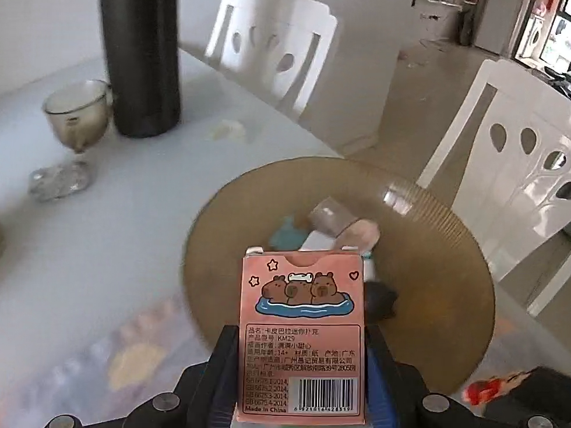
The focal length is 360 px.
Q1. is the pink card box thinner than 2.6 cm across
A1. No

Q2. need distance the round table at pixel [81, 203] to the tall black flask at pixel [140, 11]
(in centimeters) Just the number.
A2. 24.7

